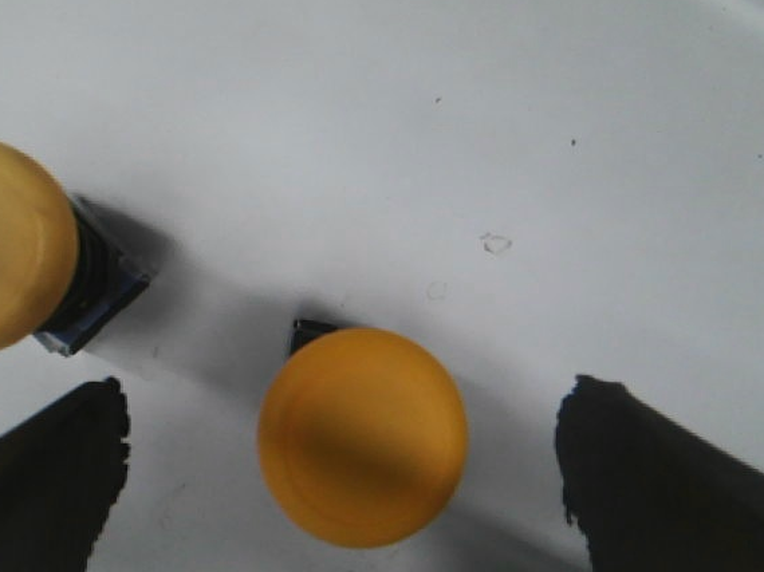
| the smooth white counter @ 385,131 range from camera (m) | 0.200 |
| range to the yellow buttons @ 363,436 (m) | 0.117 |
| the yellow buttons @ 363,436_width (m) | 0.038 |
